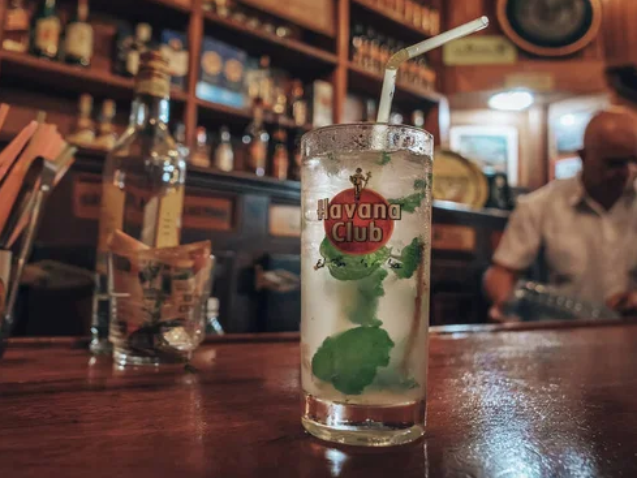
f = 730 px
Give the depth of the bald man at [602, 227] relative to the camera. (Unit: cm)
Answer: About 158.3 cm from the camera.
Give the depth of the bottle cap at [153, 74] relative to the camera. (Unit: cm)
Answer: About 65.1 cm from the camera.
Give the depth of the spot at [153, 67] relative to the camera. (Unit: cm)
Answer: About 65.1 cm from the camera.
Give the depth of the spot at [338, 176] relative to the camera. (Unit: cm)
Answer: About 40.7 cm from the camera.
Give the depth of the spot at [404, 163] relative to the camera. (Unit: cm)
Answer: About 41.0 cm from the camera.
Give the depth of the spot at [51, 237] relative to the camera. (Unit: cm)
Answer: About 122.0 cm from the camera.
